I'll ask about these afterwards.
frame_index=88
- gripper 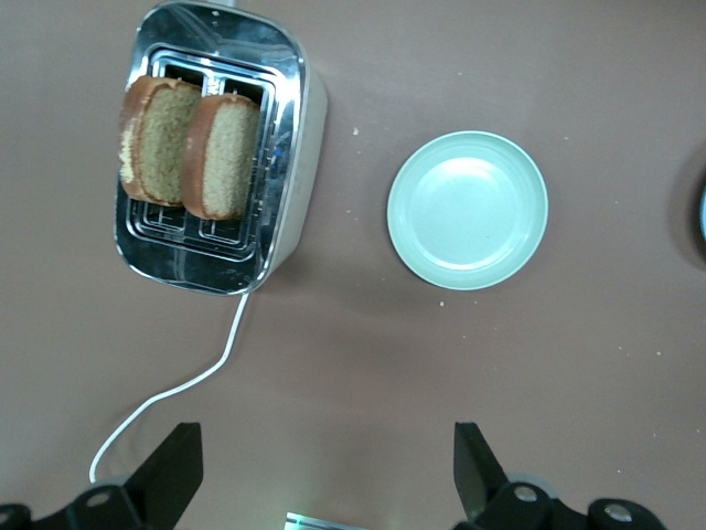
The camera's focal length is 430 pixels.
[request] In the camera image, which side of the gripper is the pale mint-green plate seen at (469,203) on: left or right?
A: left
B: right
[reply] B
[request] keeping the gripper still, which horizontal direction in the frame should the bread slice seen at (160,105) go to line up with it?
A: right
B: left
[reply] A
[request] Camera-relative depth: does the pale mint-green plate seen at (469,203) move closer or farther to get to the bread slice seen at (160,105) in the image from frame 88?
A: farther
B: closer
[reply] B
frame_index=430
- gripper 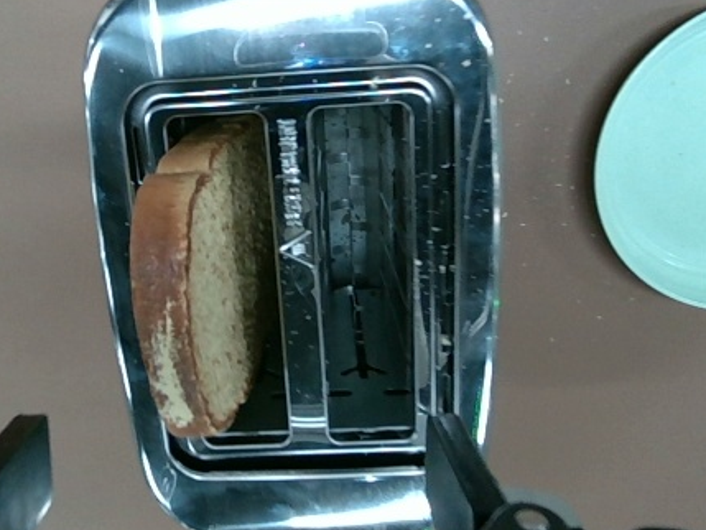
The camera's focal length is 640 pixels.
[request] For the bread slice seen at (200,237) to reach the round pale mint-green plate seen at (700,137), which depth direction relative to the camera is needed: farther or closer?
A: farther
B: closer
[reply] A
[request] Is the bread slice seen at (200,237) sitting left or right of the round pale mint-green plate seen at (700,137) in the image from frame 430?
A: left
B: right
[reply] A
